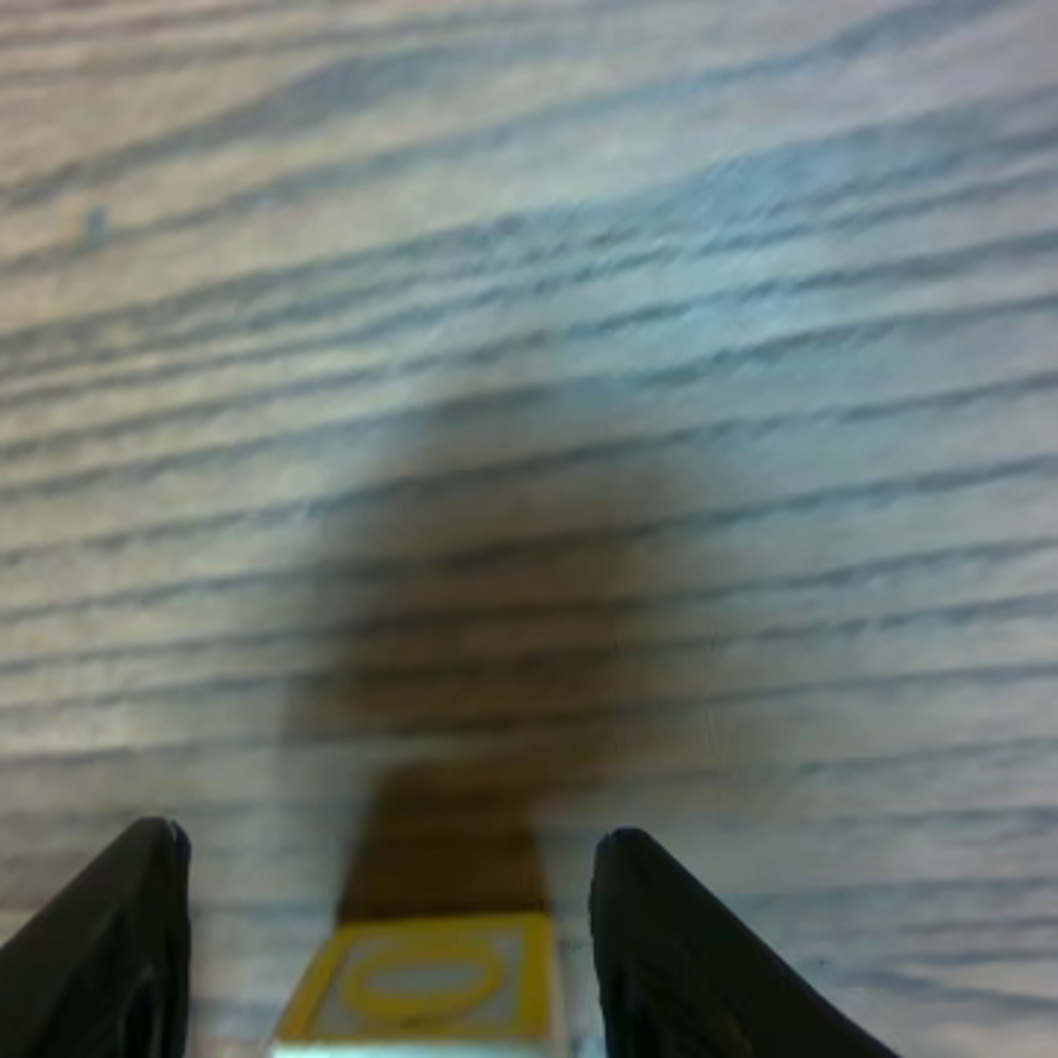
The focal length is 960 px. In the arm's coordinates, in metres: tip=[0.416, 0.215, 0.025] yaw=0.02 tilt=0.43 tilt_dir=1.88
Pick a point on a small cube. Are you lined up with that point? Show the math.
Small cube: pixel (427, 985)
Going straight down, the gripper lands at: (445, 784)
Gap right in the image ≈ 0.000 m
Gap up in the image ≈ -0.017 m
Image right, in the arm's axes = (cos(yaw), sin(yaw)) = (cos(0.02), sin(0.02)) = (1.000, 0.020)
Image up, in the arm's axes = (-sin(yaw), cos(yaw)) = (-0.020, 1.000)
Move = gap right × image right + gap up × image up = 0.000 × (1.000, 0.020) + (-0.017) × (-0.020, 1.000) = (0.000, -0.017) m
Target = tip + move = (0.416, 0.215) + (0.000, -0.017) = (0.416, 0.198) m
Length of the move = √(0.000² + (-0.017)²) = 0.017 m
Lined up (within 0.02 m)? 0.017 < 0.02, so yes
